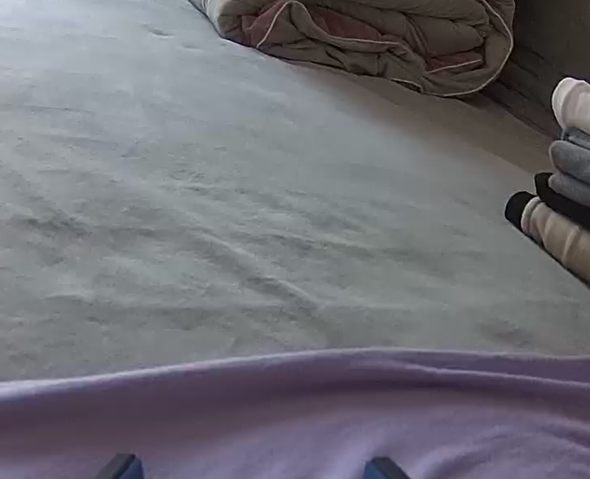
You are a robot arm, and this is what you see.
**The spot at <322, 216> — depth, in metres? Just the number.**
0.365

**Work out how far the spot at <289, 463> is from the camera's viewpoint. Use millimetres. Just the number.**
180

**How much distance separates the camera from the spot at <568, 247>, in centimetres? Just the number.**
44.2

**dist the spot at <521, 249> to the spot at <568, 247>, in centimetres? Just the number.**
4.0

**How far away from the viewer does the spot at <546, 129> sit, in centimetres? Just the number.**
96.9

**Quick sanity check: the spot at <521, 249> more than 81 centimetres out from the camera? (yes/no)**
No

